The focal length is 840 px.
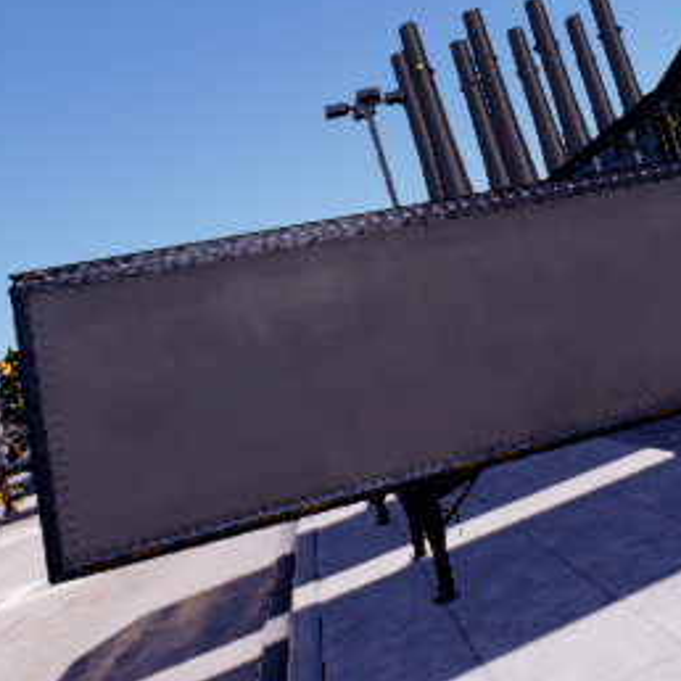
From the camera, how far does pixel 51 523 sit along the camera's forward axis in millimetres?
8877

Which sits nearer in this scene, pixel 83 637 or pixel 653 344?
pixel 653 344

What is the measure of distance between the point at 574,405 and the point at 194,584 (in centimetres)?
957

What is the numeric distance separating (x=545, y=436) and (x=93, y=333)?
4.60m

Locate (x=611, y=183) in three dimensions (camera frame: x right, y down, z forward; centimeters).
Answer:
(308, -178, 911)

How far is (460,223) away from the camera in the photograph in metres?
9.06

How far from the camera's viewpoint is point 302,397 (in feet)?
29.4

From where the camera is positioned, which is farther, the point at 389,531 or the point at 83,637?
the point at 83,637

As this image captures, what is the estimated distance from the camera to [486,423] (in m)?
9.01

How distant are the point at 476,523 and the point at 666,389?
3.77 m

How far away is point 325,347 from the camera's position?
29.5 ft

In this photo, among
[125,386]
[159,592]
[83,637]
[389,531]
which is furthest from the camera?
[159,592]

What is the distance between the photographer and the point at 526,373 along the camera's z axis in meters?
9.03

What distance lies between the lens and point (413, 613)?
30.1 feet

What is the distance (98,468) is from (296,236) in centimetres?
280

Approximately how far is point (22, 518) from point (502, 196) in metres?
44.7

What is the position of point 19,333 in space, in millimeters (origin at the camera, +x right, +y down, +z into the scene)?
(-2874, -168, 8938)

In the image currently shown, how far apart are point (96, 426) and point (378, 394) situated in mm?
2626

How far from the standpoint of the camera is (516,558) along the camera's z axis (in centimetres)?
963

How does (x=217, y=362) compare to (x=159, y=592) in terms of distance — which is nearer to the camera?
(x=217, y=362)

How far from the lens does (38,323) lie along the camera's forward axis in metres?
8.92

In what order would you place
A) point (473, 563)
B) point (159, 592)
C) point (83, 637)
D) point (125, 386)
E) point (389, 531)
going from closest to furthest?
point (125, 386)
point (473, 563)
point (389, 531)
point (83, 637)
point (159, 592)

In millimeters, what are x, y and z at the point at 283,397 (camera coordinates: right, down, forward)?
(-469, 495, 8961)
